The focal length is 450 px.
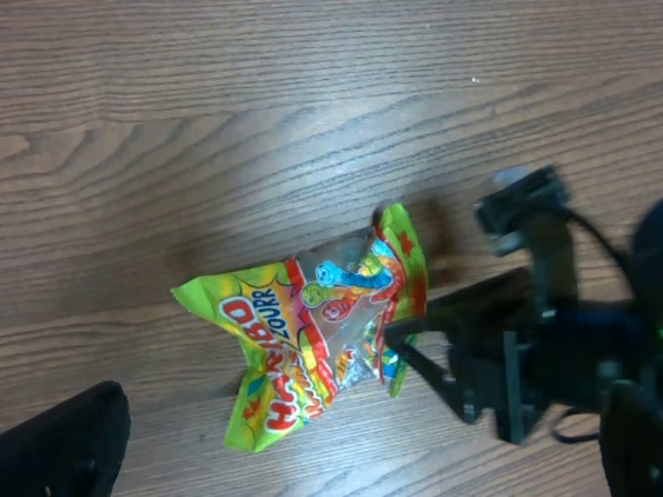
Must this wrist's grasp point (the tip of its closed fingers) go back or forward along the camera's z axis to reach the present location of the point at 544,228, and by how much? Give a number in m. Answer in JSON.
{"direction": "forward", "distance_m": 0.121}

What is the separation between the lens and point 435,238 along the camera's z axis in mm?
344

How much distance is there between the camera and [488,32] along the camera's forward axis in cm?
32.9

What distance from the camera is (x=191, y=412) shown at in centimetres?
33.5

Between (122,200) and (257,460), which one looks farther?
(257,460)

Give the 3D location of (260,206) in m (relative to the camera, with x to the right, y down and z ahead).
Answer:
(-0.050, -0.030, 0.324)

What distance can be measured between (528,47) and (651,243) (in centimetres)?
25.0

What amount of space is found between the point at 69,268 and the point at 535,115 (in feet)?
1.174

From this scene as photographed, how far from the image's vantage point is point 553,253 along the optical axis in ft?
0.720

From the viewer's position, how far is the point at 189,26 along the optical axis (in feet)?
0.995

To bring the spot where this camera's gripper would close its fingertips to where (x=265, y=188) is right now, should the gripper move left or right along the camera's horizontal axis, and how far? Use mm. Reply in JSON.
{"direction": "left", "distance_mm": 51}

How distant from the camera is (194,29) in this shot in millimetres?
304

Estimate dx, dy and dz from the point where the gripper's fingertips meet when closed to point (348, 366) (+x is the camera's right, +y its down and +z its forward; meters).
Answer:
(0.007, 0.046, 0.209)

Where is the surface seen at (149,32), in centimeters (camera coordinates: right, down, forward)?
(-11.9, -14.2, 30.1)

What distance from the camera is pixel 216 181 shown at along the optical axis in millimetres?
318

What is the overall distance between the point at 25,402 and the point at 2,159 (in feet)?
0.540

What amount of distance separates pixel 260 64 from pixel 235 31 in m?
0.026

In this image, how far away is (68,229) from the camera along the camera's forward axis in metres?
0.309

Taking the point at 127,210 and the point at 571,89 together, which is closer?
the point at 127,210

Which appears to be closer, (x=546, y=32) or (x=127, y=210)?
(x=127, y=210)

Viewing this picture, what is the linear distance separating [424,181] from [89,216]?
23.7 cm

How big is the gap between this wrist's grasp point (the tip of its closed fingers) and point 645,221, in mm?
125

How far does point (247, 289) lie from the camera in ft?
0.936

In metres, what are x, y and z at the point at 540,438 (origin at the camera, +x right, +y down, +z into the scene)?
(0.183, 0.166, 0.379)

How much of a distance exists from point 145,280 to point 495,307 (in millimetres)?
233
